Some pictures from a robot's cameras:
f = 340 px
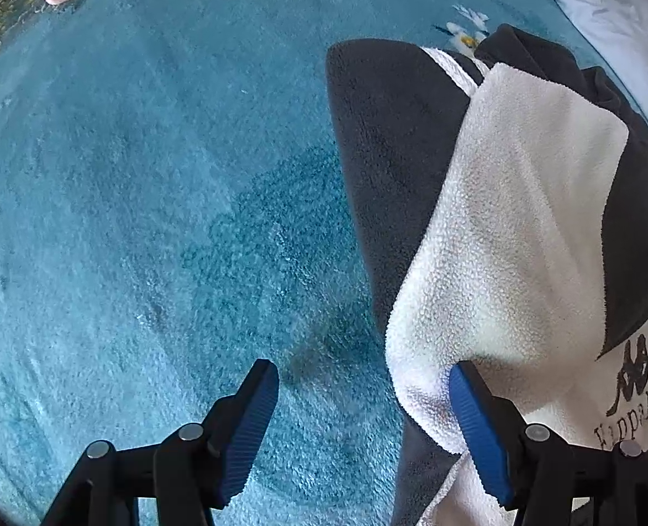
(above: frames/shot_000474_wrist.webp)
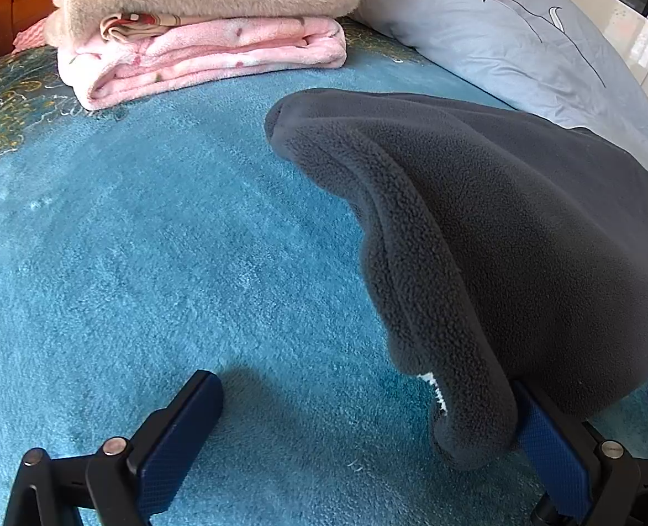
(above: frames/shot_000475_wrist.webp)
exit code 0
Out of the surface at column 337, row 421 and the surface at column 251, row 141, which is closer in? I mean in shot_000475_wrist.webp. The surface at column 337, row 421
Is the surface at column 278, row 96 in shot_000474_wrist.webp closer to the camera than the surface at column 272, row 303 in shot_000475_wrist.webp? No
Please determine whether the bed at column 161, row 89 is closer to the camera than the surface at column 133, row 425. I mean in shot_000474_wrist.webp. No
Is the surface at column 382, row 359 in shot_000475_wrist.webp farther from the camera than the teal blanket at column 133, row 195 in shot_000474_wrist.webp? No
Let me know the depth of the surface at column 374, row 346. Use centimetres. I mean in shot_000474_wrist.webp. 15cm
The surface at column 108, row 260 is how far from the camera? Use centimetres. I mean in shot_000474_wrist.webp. 15cm
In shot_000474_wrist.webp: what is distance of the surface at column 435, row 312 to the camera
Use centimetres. 11cm
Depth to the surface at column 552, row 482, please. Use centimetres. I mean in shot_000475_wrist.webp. 5cm
